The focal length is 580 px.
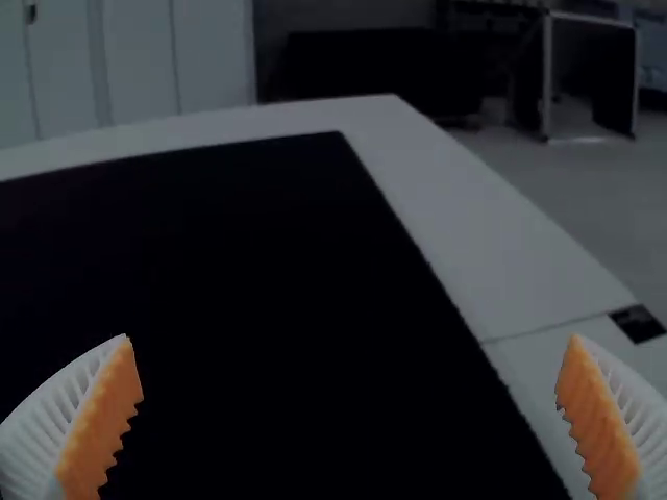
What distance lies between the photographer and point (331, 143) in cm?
85.2

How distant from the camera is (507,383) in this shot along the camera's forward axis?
41.2 centimetres

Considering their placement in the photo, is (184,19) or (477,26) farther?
(477,26)

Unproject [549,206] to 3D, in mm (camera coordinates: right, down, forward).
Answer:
(1016, -263, 2640)

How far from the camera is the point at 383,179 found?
76.7 cm

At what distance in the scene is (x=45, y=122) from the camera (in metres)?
3.116

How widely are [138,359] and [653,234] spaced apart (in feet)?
8.463

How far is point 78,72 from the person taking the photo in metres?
3.021

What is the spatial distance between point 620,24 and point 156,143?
3.398 m

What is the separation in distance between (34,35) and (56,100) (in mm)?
483

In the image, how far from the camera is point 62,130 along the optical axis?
3.180 m

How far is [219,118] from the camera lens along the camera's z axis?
3.479ft

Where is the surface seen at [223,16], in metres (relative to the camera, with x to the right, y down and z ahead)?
(-0.694, -1.446, 3.063)

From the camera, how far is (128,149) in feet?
3.009

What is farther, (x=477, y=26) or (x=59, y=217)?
(x=477, y=26)

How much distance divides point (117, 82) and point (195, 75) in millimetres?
501

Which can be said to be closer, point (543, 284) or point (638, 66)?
point (543, 284)

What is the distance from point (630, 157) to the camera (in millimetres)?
3346

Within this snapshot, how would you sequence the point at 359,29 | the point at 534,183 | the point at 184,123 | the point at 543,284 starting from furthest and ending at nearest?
the point at 359,29 > the point at 534,183 > the point at 184,123 > the point at 543,284

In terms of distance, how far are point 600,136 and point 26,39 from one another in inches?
154.55

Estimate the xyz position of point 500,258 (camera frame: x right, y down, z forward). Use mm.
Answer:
(165, -2, 579)

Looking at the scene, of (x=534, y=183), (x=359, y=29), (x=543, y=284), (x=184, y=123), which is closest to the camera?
(x=543, y=284)

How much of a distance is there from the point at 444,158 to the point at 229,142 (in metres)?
0.350
